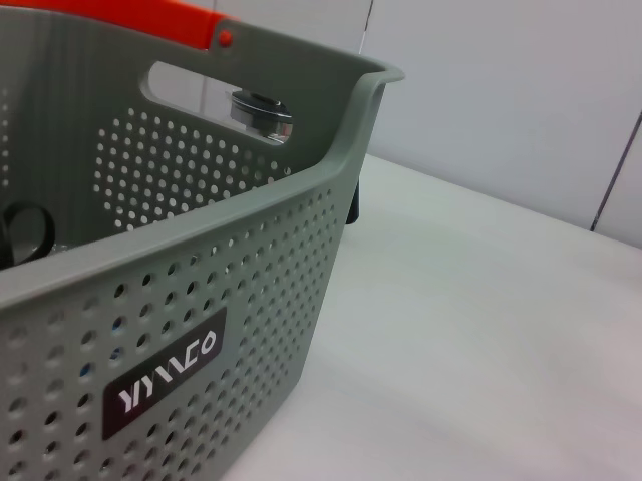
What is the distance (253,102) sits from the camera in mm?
534

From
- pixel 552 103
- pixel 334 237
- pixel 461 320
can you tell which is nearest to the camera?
pixel 334 237

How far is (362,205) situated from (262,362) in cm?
45.1

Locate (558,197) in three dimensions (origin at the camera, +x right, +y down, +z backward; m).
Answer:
(0.337, -0.065, -0.851)

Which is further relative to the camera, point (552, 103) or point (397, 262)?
point (552, 103)

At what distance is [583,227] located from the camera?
0.850 m

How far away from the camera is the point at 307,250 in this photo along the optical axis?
10.99 inches

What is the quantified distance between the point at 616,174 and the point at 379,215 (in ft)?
1.153

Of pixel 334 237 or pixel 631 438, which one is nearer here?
pixel 334 237

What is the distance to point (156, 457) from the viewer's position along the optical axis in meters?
0.215

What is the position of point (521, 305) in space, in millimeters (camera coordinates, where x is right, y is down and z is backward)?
(186, 55, -553)

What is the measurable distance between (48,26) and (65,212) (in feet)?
0.415

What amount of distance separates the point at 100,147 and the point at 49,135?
3.4cm

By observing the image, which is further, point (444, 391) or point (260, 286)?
point (444, 391)

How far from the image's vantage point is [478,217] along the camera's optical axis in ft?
2.503

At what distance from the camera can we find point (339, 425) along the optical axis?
1.150 ft

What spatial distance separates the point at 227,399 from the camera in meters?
0.252

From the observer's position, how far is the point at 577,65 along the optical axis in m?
0.793

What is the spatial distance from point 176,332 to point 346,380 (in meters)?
0.216

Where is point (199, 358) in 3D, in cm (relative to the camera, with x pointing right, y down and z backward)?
(-4.0, 4.0, -21.5)

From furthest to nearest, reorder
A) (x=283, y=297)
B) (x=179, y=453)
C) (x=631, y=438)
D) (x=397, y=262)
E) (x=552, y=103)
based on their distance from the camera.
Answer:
(x=552, y=103)
(x=397, y=262)
(x=631, y=438)
(x=283, y=297)
(x=179, y=453)

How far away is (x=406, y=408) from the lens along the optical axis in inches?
14.92

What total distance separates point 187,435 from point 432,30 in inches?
29.86
